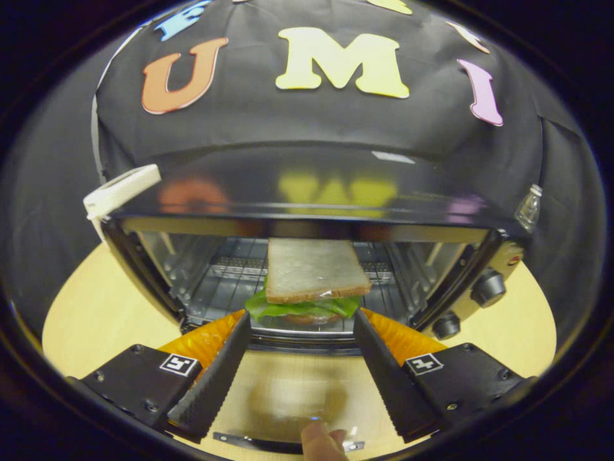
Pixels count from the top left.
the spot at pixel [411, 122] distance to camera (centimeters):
44
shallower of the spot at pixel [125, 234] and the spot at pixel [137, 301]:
spot at pixel [125, 234]
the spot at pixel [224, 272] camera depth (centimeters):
26
